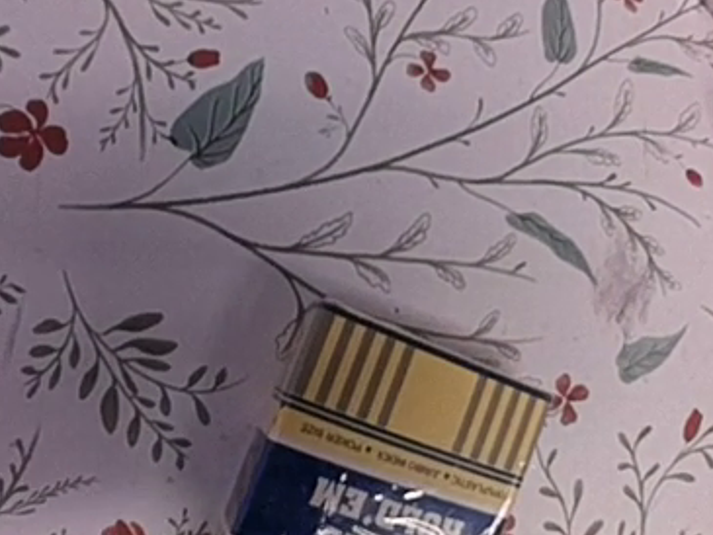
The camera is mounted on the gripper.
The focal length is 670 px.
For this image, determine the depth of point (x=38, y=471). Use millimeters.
Approximately 147 millimeters.
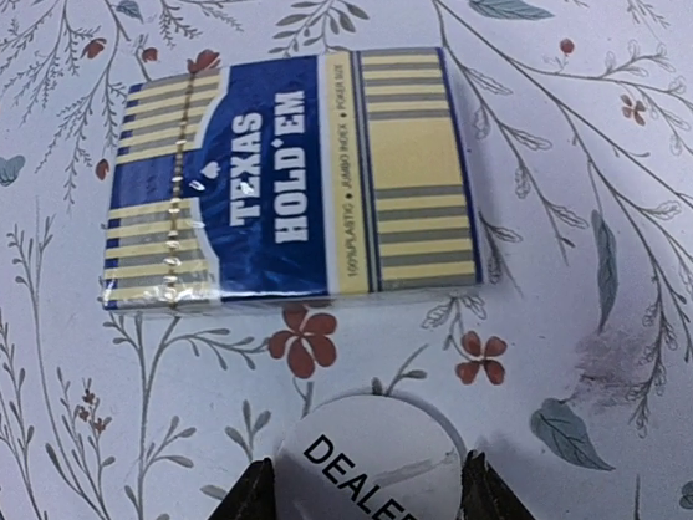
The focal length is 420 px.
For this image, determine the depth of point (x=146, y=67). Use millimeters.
Approximately 131 millimeters.
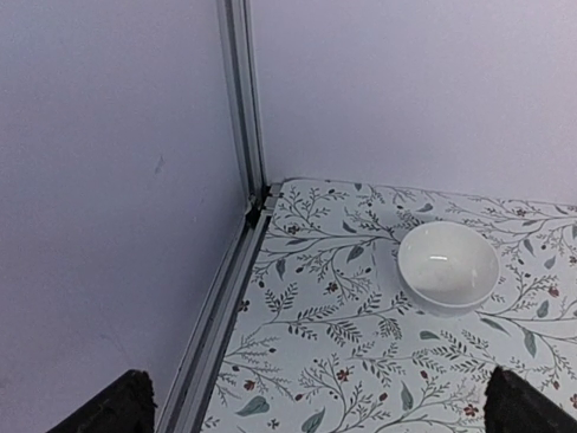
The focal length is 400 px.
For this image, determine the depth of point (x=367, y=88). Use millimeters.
Approximately 495 millimeters.
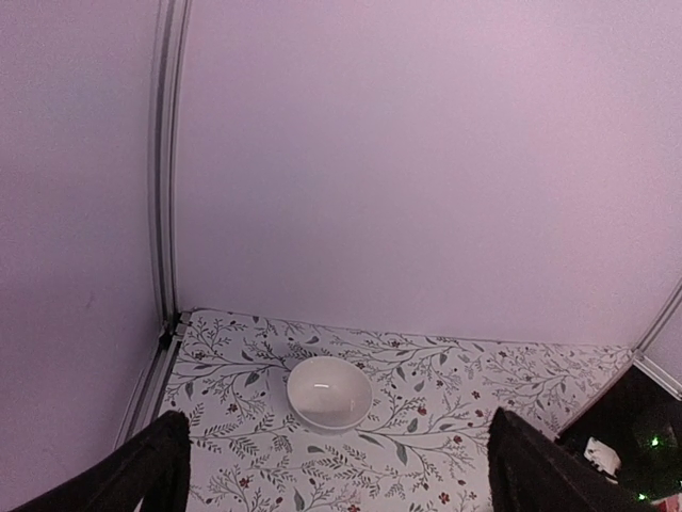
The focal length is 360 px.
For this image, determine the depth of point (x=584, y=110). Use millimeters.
Approximately 454 millimeters.
